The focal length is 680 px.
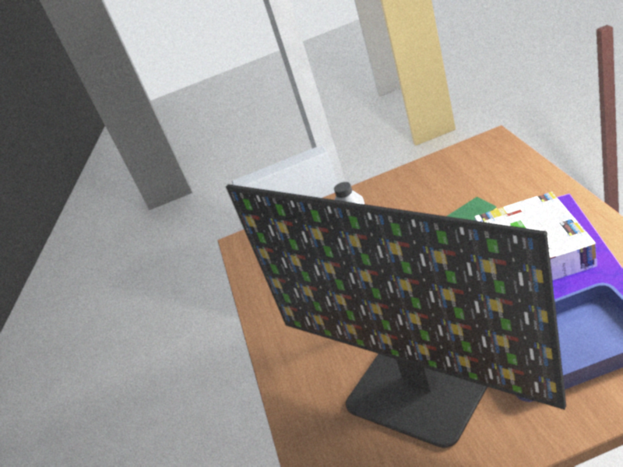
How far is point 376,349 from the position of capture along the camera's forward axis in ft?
3.858

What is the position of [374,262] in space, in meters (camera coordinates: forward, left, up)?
(1.023, -0.095, -0.044)

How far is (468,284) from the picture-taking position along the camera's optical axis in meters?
0.933

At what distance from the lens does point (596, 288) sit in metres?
1.234

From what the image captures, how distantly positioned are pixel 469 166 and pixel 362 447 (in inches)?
33.40

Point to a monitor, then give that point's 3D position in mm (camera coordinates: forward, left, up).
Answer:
(413, 303), at (1032, -155, -108)

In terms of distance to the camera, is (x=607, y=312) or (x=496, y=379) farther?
(x=607, y=312)

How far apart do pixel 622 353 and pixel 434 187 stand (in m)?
0.696

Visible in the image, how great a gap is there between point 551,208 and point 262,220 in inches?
25.45

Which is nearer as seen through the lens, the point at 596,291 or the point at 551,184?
the point at 596,291

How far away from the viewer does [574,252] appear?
1.291 meters

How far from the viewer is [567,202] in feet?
4.915

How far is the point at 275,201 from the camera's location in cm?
106.8

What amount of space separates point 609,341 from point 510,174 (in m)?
0.581

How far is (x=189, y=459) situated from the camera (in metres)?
2.430

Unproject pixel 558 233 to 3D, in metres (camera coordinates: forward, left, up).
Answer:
(1.336, -0.489, -0.001)

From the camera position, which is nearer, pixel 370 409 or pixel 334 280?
pixel 334 280

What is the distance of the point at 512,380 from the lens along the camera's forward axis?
1.012 meters
